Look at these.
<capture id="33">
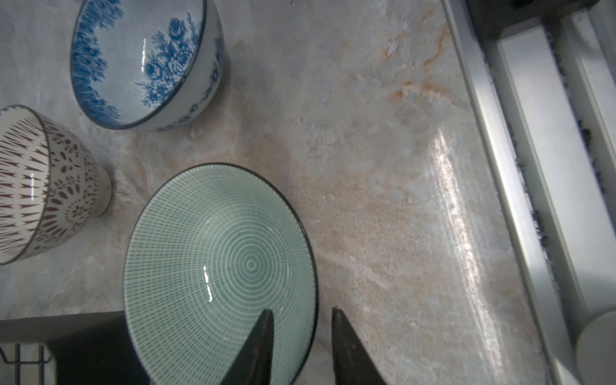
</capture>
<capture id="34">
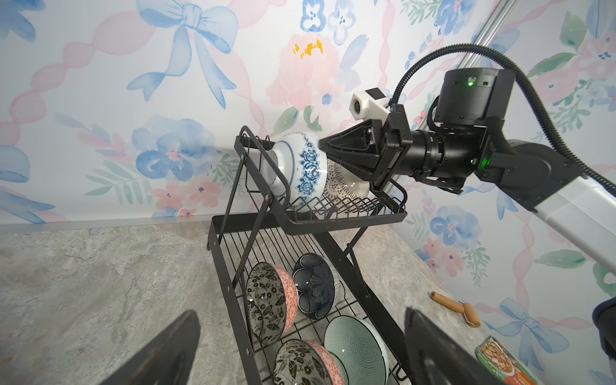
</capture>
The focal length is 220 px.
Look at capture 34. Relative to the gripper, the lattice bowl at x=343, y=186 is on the right.
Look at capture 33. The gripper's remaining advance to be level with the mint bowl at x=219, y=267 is 5.5 centimeters.
